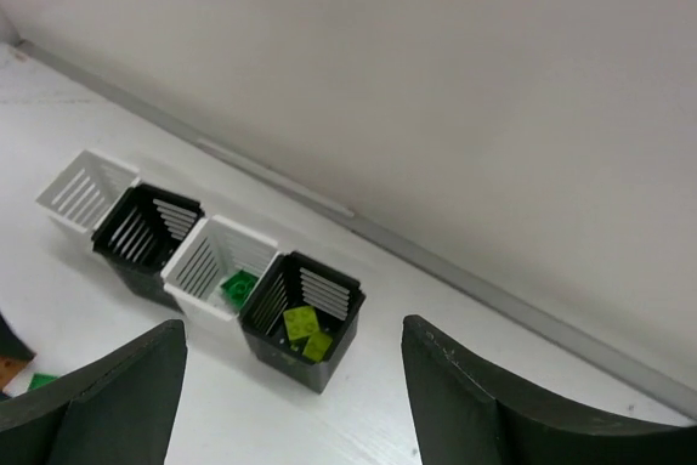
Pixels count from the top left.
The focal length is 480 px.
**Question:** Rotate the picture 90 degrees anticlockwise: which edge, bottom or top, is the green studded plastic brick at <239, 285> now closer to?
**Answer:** bottom

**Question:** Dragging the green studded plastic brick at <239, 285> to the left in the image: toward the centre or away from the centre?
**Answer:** away from the centre

